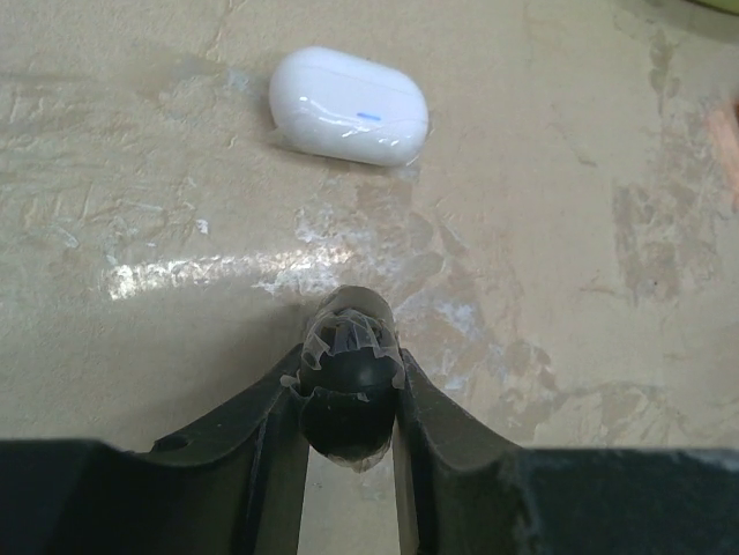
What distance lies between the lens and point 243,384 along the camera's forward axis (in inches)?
6.25

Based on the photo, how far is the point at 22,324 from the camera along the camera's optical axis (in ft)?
0.422

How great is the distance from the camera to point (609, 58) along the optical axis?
30.3cm

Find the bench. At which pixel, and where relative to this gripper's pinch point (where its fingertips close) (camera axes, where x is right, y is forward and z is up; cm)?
(140, 231), offset (-6.9, -0.1, 4.1)

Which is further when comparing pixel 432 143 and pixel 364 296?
pixel 432 143

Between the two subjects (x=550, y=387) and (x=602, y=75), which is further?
(x=602, y=75)

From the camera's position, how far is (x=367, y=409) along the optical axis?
10.3 centimetres

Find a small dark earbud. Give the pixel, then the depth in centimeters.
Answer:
[348, 393], 10.2 centimeters

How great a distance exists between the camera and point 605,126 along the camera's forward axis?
29.2 centimetres

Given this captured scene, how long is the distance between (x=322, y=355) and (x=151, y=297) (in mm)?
74

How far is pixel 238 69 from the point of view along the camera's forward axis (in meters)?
0.169

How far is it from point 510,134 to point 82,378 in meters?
0.223

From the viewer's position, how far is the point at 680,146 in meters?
0.342

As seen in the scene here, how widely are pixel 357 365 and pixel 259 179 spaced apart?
0.096 meters

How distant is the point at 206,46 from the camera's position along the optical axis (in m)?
0.164

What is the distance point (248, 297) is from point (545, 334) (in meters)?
0.160

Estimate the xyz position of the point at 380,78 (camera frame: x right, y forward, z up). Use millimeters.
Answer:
(1, 173, 78)

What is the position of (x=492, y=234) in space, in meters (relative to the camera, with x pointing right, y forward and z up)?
(0.059, 0.228, 0.024)

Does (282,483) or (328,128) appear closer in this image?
(282,483)

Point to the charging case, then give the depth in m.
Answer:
(349, 106), 0.165 m
